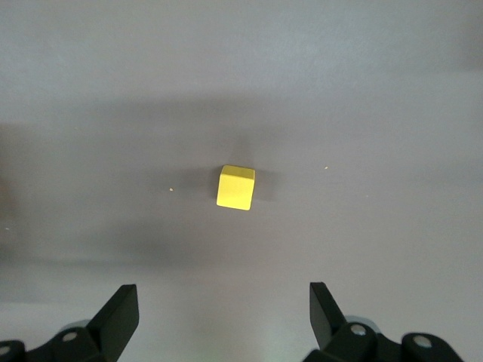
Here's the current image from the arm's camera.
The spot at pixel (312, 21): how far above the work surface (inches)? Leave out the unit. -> 0.0
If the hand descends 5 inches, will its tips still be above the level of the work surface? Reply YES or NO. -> YES.
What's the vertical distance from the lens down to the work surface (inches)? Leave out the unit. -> 17.0
